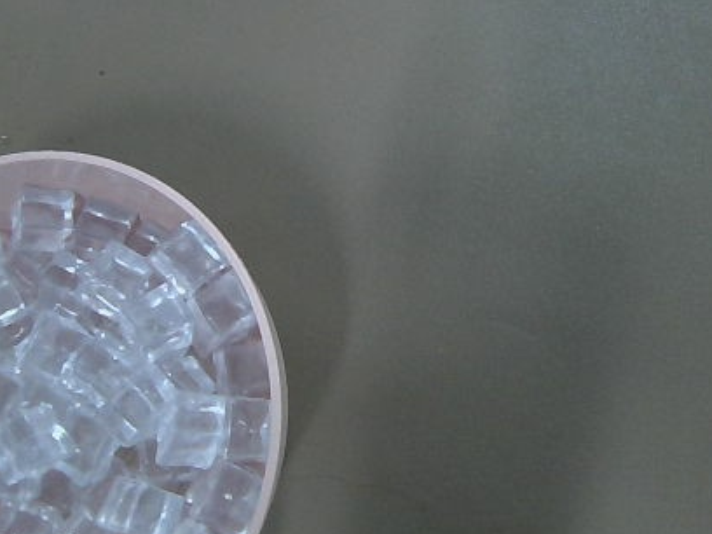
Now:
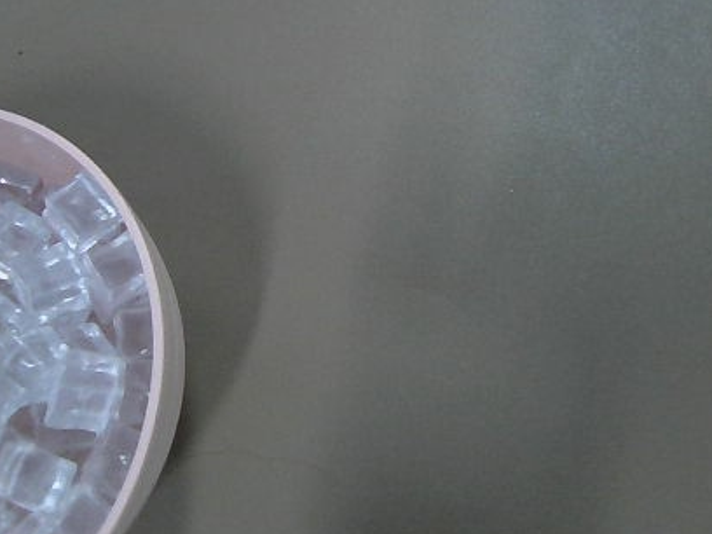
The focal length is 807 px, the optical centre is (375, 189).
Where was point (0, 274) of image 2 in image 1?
[105, 312]
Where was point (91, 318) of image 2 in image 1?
[189, 352]
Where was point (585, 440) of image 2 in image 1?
[670, 478]
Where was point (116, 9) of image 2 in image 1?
[197, 30]
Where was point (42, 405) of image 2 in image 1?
[151, 442]
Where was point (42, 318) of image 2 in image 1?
[149, 358]
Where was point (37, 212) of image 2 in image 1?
[140, 252]
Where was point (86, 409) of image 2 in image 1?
[195, 448]
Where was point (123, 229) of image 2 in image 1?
[227, 271]
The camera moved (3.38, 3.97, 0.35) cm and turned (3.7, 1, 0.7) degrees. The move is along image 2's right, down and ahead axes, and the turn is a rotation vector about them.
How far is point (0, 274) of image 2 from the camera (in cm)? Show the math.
Same point in image 1: (105, 312)
Lens distortion: small
With the camera's turn undone = (105, 312) rotated by (-3.7, -1, -0.7) degrees = (88, 370)
Disparity in y = 370 − 274 = 96 px
Pixels from centre = 370 − 189 = 181 px
Depth = (focal length × move down − pixels from centre × move ahead) / disparity = (807 × 3.97 − 181 × 0.35) / 96 = (3203.79 − 63.35) / 96 = 3140.44 / 96 = 32.7 cm
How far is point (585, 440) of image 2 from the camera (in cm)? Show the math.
Same point in image 1: (670, 478)
Lens distortion: small
With the camera's turn undone = (670, 478) rotated by (-3.7, -1, -0.7) degrees = (665, 533)
Disparity in y = 533 − 440 = 93 px
Pixels from centre = 533 − 189 = 344 px
Depth = (focal length × move down − pixels from centre × move ahead) / disparity = (807 × 3.97 − 344 × 0.35) / 93 = (3203.79 − 120.4) / 93 = 3083.39 / 93 = 33.2 cm
